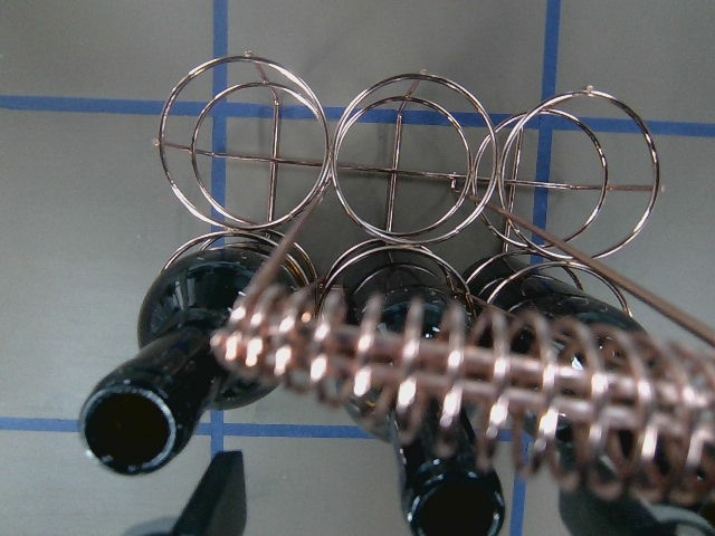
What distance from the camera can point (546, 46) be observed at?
37.0 cm

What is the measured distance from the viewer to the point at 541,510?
0.411m

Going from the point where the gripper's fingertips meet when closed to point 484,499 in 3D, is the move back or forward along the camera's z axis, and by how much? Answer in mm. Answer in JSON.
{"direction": "back", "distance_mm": 23}

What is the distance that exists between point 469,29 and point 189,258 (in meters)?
0.262

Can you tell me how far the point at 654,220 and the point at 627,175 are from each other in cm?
4.0

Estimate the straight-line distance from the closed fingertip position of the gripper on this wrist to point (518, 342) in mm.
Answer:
110

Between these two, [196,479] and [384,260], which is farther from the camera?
[196,479]

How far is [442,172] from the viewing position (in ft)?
1.240

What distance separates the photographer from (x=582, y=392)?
0.461 feet

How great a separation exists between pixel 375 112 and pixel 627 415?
0.285 meters

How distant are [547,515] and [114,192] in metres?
0.415

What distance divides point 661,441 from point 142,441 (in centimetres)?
13.9

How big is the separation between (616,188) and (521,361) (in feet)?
0.940

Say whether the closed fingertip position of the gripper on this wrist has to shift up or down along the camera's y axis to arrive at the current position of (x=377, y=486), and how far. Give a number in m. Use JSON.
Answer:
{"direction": "down", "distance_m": 0.114}

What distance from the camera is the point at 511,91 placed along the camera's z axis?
37.3 cm

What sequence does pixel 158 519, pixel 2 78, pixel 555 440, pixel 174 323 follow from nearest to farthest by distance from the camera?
pixel 555 440, pixel 174 323, pixel 2 78, pixel 158 519

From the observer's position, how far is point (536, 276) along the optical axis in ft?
0.999

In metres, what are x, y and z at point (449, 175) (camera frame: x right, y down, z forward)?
(0.062, -0.064, 0.375)

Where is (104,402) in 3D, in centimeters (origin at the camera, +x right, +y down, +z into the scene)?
(-6.8, 3.6, 13.4)

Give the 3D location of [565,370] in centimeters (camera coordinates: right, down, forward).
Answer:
(5.6, 3.0, 14.4)

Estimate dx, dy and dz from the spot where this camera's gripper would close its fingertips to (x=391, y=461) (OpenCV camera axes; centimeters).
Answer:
(1.1, 9.4, 24.3)

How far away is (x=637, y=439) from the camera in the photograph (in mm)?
144

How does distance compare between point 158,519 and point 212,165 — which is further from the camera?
point 158,519

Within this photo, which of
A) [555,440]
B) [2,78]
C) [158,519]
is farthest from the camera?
[158,519]

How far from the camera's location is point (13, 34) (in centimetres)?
35.9

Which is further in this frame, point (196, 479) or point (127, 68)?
point (196, 479)

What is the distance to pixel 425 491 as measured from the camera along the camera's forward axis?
13.6cm
